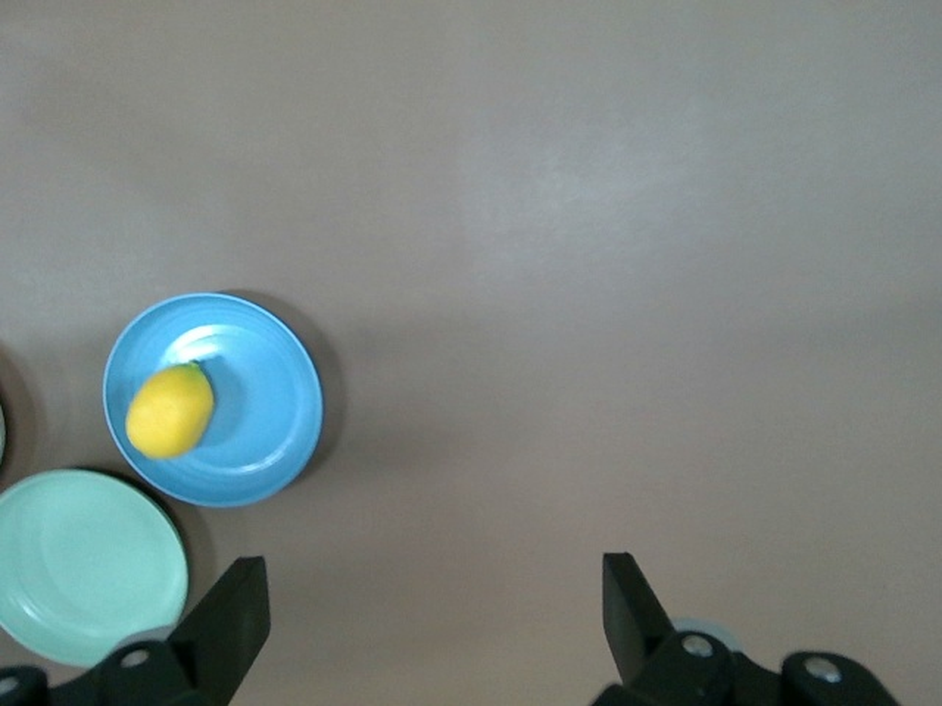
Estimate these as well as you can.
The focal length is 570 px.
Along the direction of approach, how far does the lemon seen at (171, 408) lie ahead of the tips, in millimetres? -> about 326 mm
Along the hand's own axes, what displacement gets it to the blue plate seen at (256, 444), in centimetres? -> 19.3 cm left, 6.9 cm down, 37.3 cm forward
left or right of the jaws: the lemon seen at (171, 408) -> left
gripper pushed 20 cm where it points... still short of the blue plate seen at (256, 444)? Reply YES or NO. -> YES
